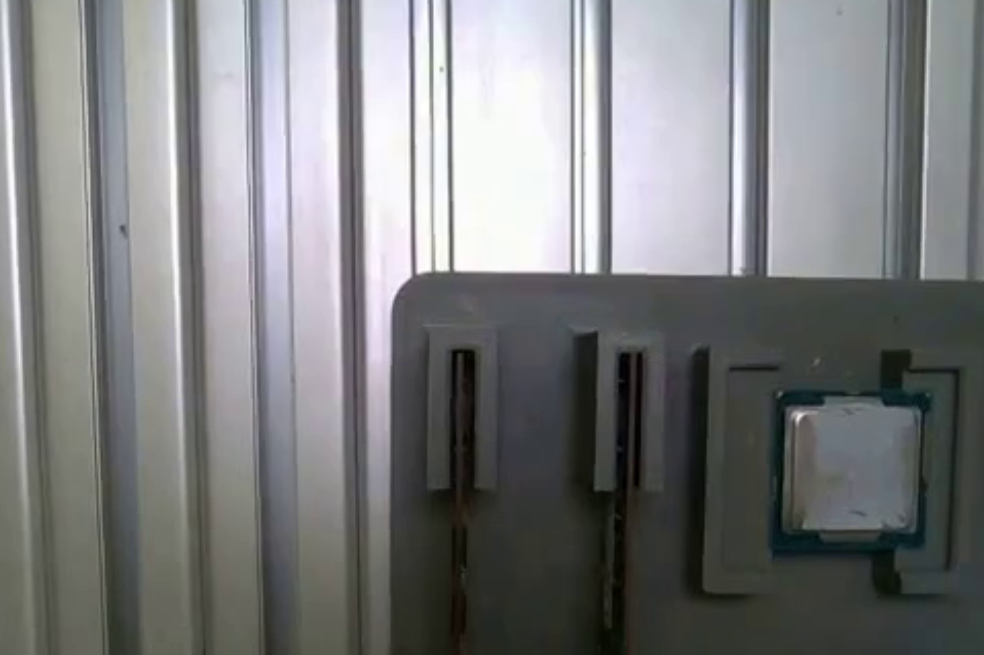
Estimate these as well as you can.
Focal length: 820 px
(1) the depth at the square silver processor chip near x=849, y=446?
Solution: 18.5cm.
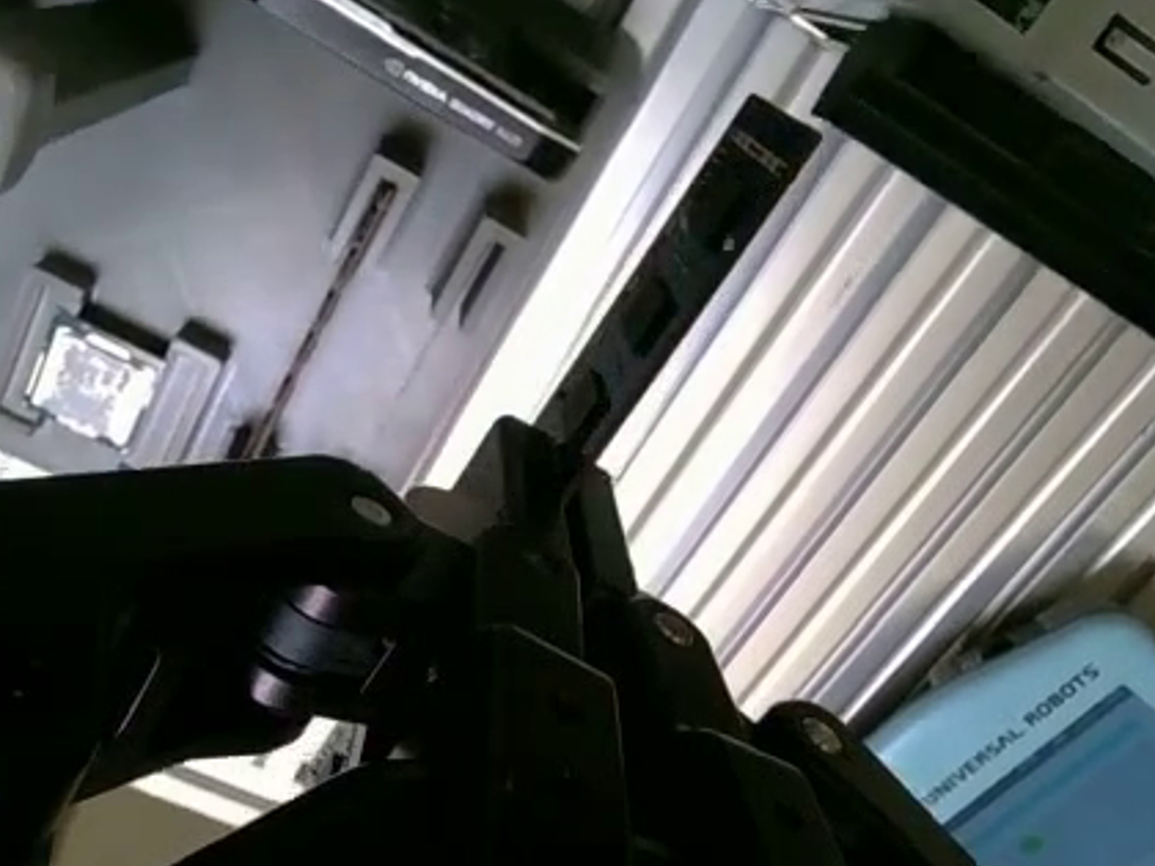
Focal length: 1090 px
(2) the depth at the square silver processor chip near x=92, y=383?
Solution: 35.2cm.
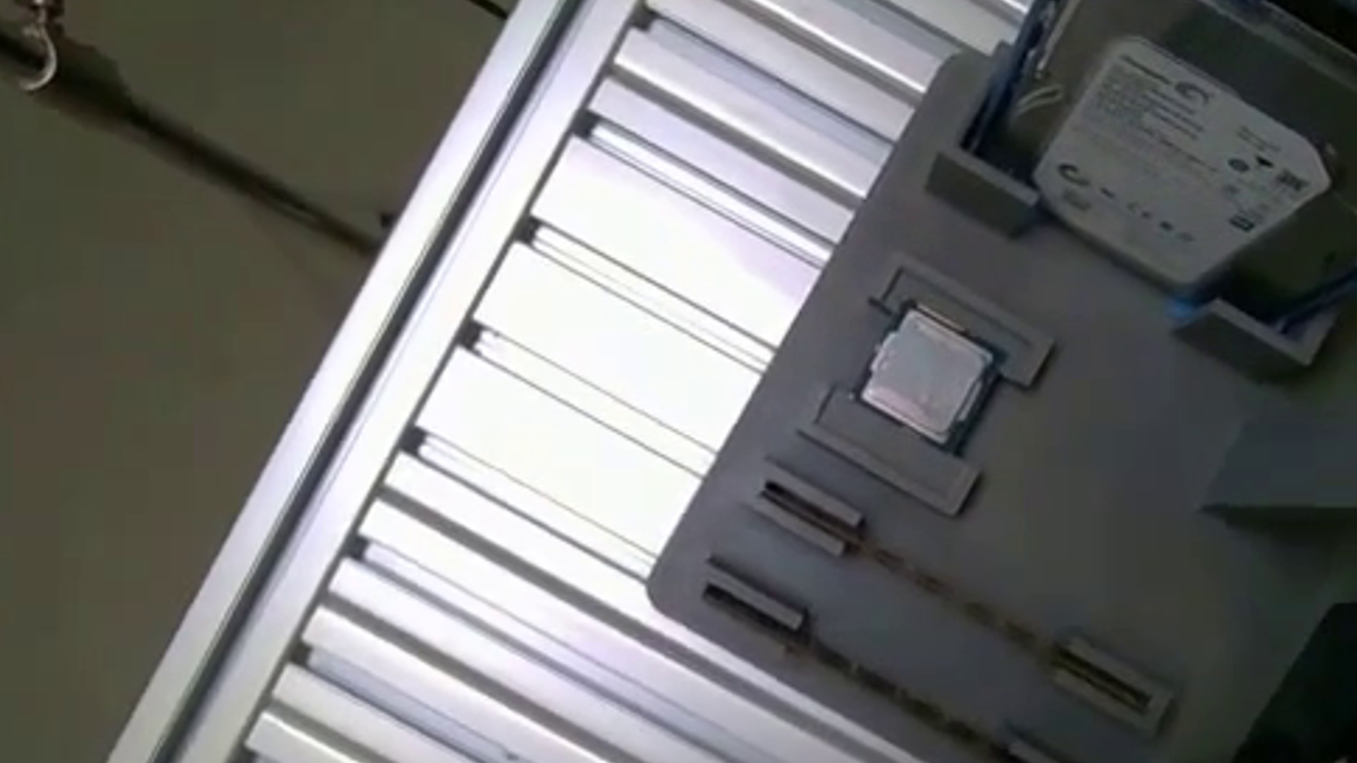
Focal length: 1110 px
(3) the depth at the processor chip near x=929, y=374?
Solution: 34.4cm.
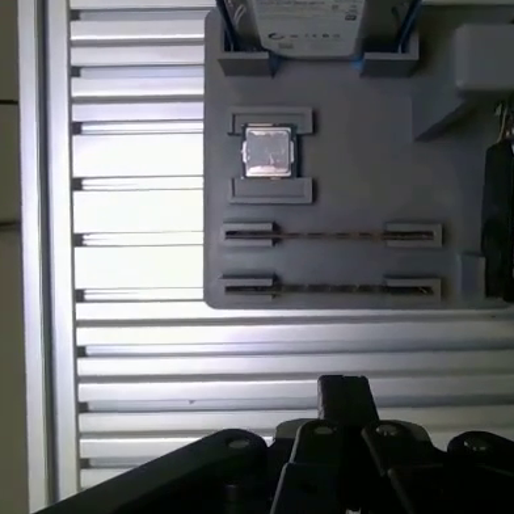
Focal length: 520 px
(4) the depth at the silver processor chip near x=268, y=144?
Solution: 34.5cm.
